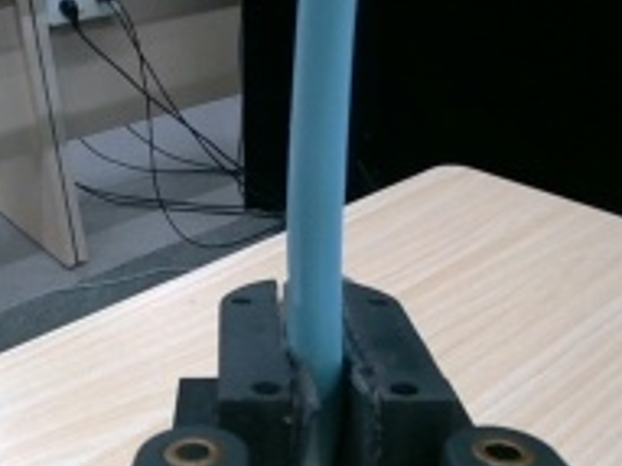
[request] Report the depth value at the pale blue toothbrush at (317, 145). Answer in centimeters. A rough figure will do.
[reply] about 8 cm
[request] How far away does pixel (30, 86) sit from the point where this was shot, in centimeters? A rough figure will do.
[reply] about 157 cm
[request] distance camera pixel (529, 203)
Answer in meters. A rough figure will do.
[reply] about 0.63 m
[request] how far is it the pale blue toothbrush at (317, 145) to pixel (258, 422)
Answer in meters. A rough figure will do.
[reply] about 0.03 m
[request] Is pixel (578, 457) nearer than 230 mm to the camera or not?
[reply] no
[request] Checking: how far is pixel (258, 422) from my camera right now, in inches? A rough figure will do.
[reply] about 3 in
